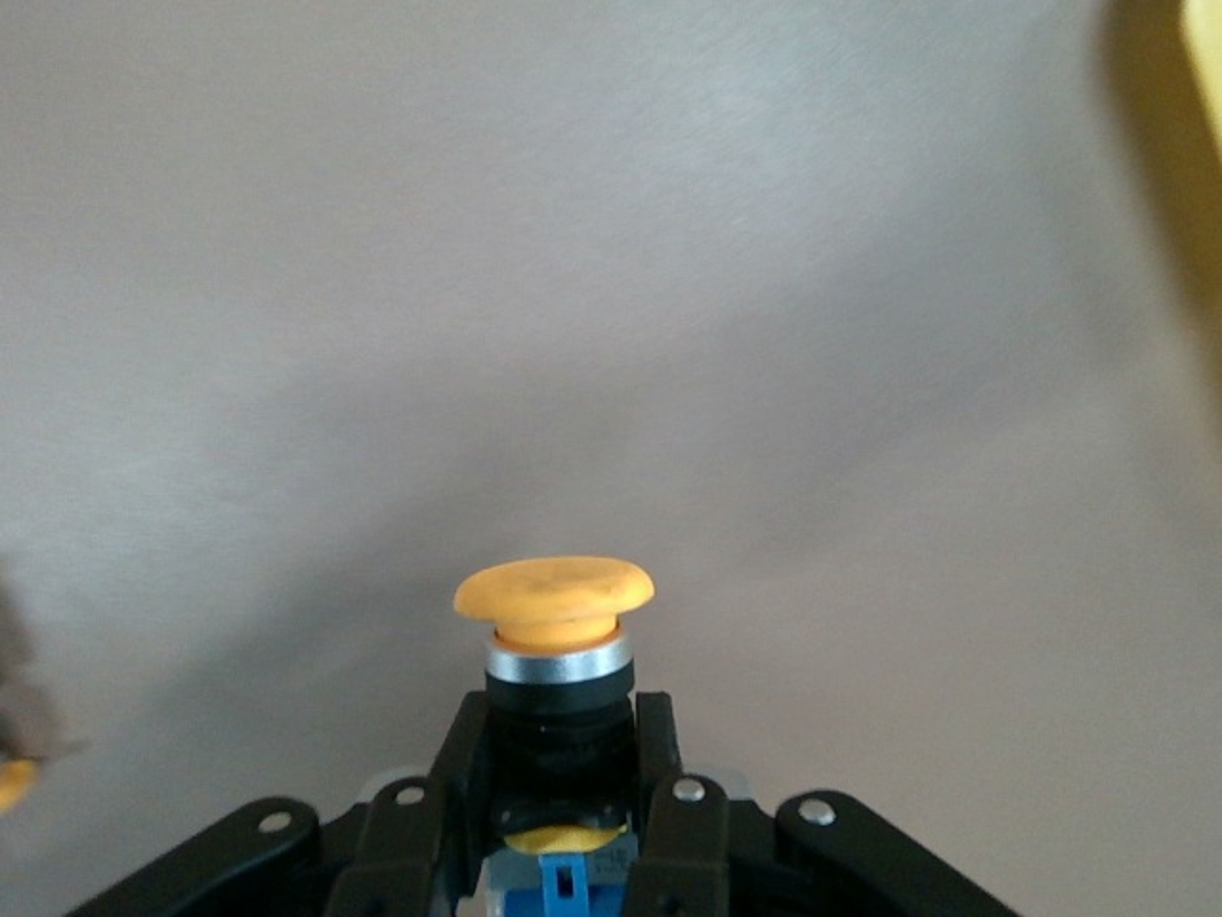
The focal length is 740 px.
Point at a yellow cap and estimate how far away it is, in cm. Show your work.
Location: (548, 606)
Opposite edges: (459, 612), (649, 598)
Size in the image = √((649 − 459)² + (612 − 598)²) = 191 px
Actual size ≈ 3.6 cm
Distance = focal length × actual size / size in the image = 740 × 3.6 / 191 = 13.9 cm
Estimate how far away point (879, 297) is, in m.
0.260
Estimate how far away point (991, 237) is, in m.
0.258
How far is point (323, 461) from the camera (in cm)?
26.0
